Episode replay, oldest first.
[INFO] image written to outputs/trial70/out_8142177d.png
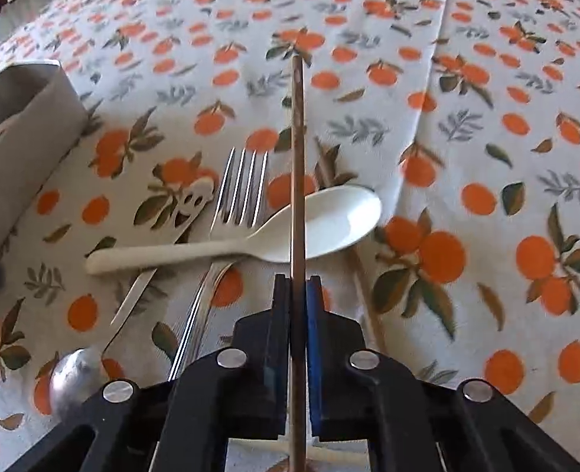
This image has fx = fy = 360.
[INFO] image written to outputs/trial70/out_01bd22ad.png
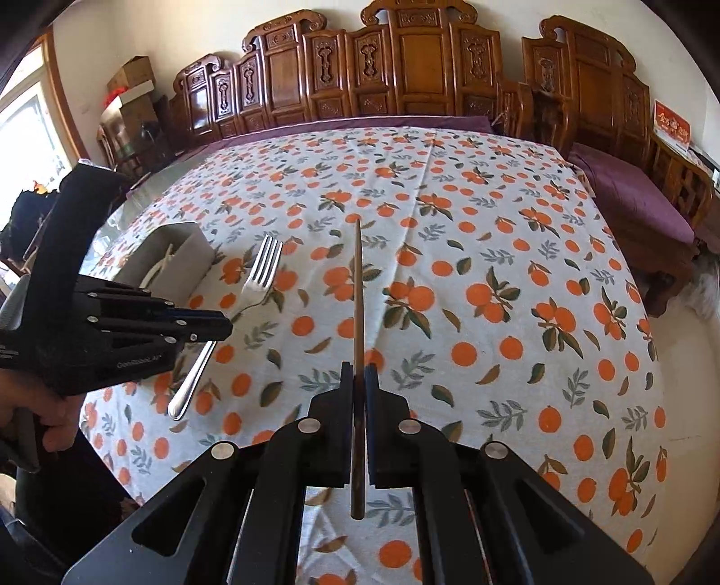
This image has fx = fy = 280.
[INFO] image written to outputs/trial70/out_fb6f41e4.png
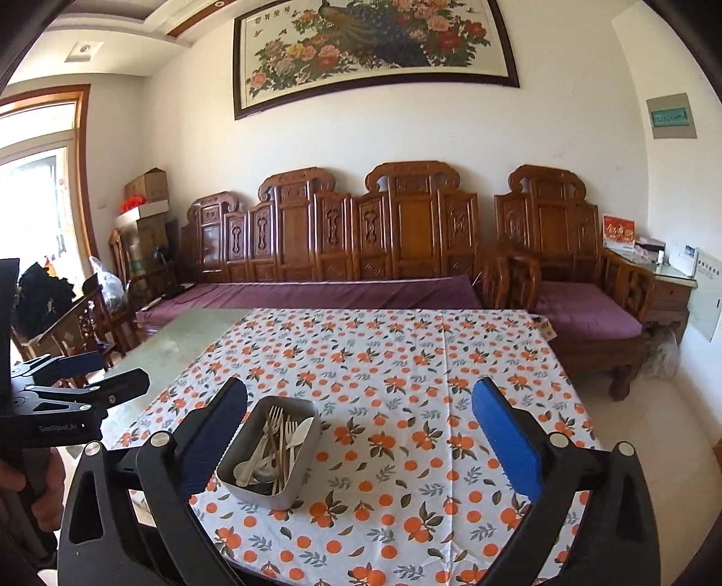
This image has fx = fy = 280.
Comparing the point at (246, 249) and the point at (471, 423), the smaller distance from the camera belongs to the point at (471, 423).
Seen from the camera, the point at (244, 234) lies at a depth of 1.704 metres.
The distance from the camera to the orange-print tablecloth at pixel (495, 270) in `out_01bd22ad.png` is 0.249 metres.
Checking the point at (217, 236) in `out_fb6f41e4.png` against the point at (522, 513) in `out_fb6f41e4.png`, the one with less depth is the point at (522, 513) in `out_fb6f41e4.png`.
